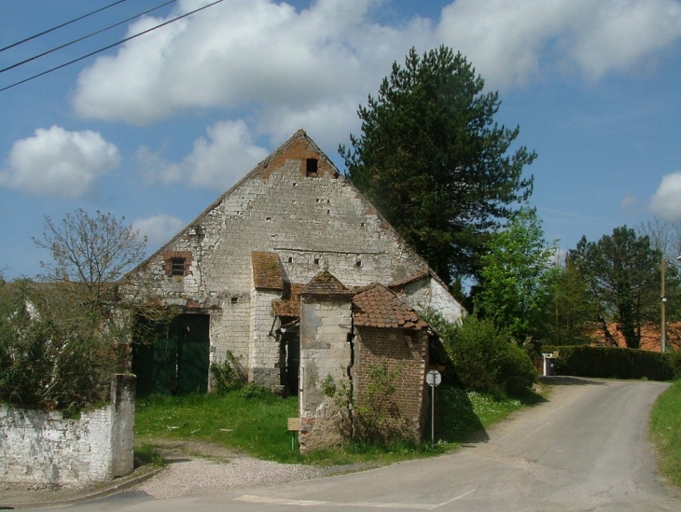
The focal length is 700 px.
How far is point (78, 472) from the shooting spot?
1247cm

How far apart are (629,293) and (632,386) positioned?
20.9m

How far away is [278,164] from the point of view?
2297 centimetres

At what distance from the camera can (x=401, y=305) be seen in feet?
52.9

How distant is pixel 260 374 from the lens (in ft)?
69.2

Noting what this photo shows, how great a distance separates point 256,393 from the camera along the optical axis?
20562mm

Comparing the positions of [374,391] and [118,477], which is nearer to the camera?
[118,477]

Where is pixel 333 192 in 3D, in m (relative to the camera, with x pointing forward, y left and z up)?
(23.27, 0.23, 2.12)

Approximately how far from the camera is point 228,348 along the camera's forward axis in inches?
842

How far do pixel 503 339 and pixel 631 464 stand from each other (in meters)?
7.10

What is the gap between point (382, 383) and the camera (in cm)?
1484

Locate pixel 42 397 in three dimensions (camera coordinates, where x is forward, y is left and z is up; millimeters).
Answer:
(13062, 5594, -2661)

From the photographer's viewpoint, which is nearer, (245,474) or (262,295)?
(245,474)

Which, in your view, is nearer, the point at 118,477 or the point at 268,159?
the point at 118,477

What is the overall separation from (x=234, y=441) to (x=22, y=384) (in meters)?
4.72

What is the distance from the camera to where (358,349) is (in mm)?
15055

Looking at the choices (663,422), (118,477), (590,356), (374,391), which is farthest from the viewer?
(590,356)

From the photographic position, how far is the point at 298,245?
22.6 metres

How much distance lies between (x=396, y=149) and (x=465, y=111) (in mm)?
3426

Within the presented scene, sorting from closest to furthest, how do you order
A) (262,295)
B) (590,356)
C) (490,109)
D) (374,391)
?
(374,391) < (262,295) < (490,109) < (590,356)

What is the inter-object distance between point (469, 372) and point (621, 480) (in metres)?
8.02

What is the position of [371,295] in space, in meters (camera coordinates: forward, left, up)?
(16.38, -0.74, -0.92)

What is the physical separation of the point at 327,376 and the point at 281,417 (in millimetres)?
3200
